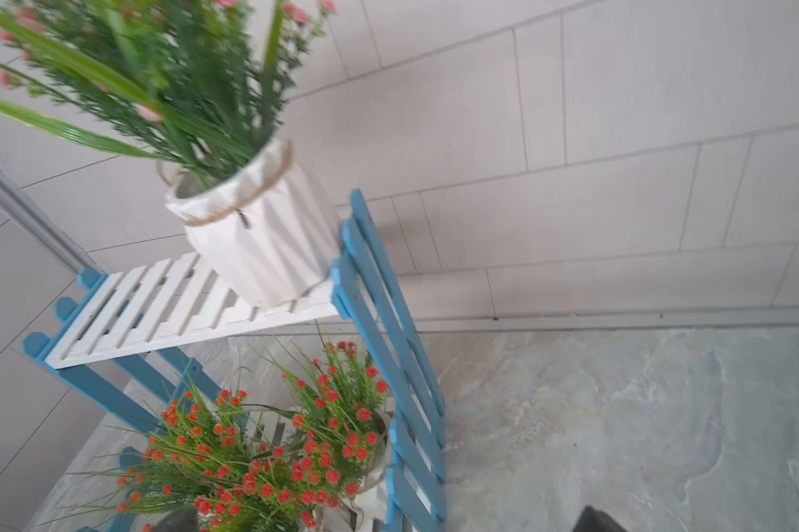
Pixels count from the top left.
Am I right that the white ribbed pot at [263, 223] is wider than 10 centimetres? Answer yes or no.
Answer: No
